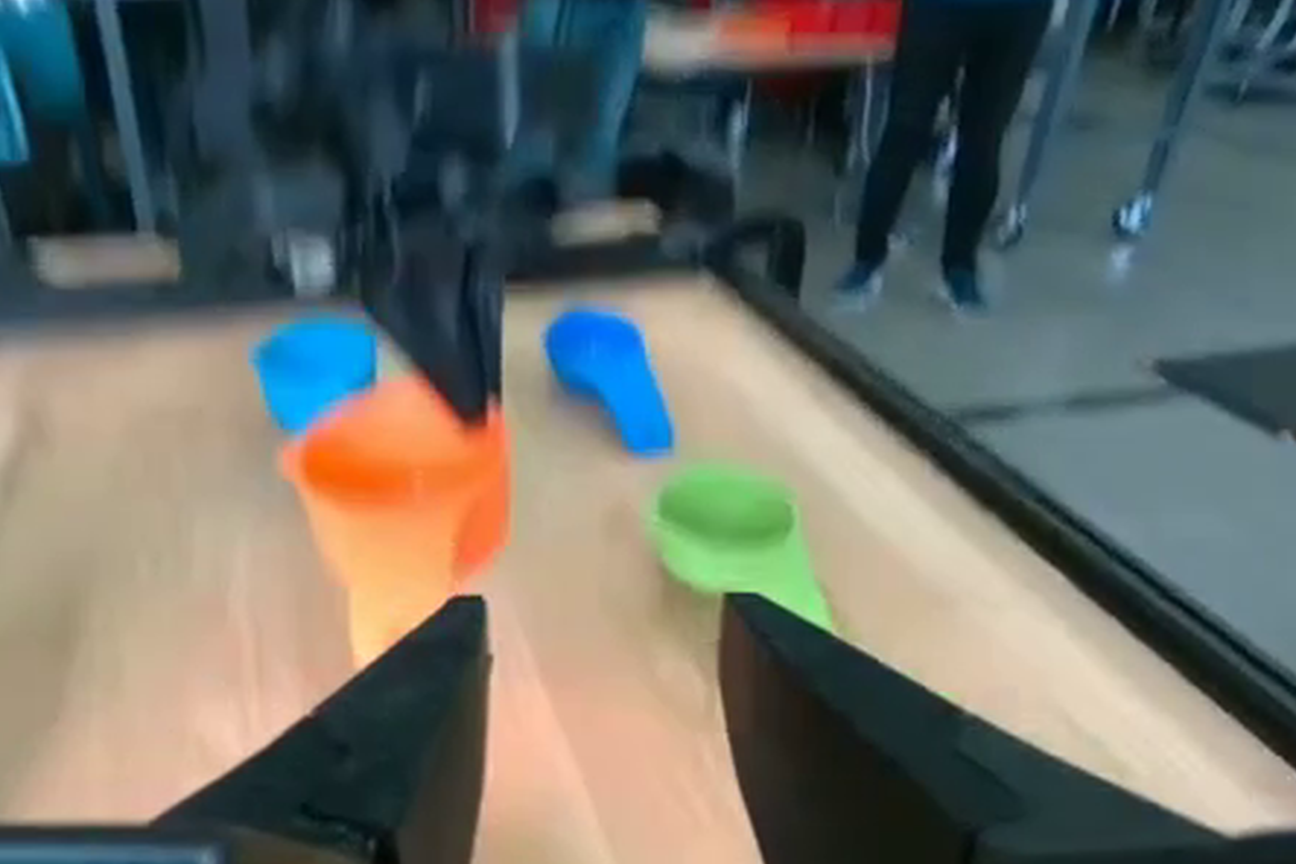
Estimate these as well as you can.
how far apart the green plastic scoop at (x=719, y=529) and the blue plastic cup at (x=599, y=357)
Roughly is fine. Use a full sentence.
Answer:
distance from the green plastic scoop at (x=719, y=529) to the blue plastic cup at (x=599, y=357) is roughly 16 cm
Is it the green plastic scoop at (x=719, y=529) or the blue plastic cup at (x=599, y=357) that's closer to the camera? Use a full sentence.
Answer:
Of the green plastic scoop at (x=719, y=529) and the blue plastic cup at (x=599, y=357), the lower depth value goes to the green plastic scoop.
